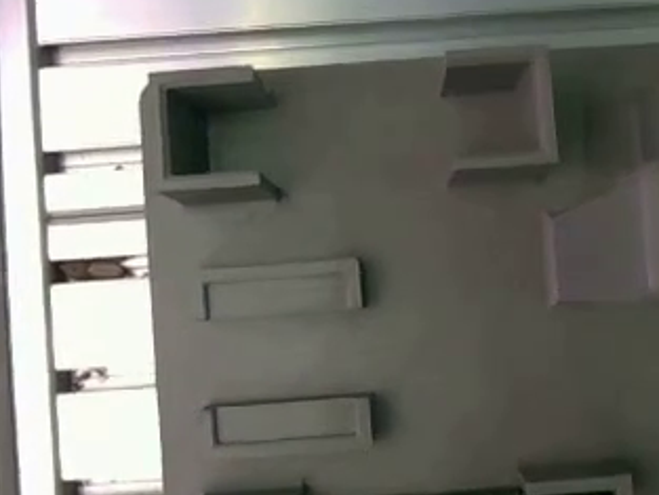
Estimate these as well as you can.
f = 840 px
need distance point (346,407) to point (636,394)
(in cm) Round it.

~10 centimetres

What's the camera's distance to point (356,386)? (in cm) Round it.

~30 centimetres

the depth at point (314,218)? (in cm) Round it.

~30 centimetres

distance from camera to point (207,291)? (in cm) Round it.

~29 centimetres

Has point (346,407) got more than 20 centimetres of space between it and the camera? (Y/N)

Y

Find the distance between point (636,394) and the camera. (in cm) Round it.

~29 centimetres

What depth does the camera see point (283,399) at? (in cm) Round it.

~30 centimetres

